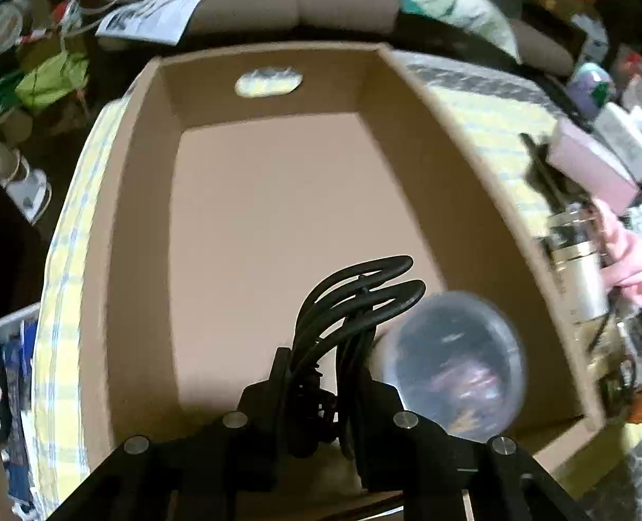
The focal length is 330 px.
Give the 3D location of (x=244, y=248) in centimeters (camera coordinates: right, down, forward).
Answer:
(-5.7, -0.9, 23.7)

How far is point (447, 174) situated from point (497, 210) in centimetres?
5.5

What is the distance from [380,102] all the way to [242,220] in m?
0.168

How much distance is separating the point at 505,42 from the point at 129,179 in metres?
1.153

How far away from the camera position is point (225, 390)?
18.4 cm

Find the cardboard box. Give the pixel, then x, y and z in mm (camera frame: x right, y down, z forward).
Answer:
[137, 230], at (-112, -19, 175)

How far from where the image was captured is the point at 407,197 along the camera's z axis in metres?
0.269

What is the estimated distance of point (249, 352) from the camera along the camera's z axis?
19.8 centimetres

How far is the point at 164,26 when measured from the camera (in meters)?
0.639

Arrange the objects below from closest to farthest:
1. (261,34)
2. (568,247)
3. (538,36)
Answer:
(568,247) → (261,34) → (538,36)

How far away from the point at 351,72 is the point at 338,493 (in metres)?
0.350

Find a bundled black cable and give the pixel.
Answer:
(358,298)

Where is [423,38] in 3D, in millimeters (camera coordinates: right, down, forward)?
(322, -704, 816)

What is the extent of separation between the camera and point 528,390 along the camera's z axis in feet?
0.469

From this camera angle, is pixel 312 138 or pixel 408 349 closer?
pixel 408 349

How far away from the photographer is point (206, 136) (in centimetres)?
30.0

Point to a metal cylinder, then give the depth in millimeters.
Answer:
[580,273], 208 millimeters

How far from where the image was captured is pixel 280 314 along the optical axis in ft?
0.701

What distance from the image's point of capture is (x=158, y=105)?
234 mm

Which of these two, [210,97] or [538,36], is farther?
[538,36]
